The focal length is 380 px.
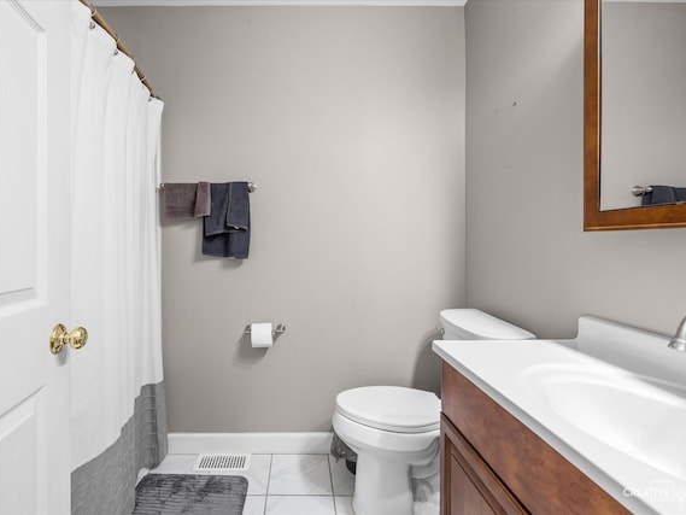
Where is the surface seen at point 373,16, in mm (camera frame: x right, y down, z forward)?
(160, -1296, 2044)

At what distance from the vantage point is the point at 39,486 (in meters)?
0.76

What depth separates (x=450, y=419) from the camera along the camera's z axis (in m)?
1.05

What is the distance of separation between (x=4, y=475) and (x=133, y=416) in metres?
1.02

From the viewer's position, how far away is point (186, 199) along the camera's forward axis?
6.37ft

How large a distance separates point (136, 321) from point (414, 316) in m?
1.38

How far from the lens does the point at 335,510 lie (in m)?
1.63

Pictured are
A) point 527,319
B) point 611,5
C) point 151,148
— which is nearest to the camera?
point 611,5

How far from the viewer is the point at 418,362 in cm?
210

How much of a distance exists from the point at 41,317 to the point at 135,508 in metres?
1.25

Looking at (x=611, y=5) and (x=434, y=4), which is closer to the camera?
(x=611, y=5)

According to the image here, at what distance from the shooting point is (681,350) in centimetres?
67

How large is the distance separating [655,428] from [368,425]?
945mm

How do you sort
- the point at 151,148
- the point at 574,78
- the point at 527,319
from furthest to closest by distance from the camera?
the point at 151,148 > the point at 527,319 > the point at 574,78

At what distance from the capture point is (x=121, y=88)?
1493mm

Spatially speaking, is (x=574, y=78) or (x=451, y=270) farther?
(x=451, y=270)

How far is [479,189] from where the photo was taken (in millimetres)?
1934

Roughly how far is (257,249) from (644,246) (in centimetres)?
161

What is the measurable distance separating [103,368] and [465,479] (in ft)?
4.02

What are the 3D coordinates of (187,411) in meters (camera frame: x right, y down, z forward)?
(-0.85, 0.84, 2.03)

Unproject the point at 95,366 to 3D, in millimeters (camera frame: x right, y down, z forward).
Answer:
(-850, 373, 1272)

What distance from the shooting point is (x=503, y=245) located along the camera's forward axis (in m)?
1.70

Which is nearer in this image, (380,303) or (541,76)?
(541,76)
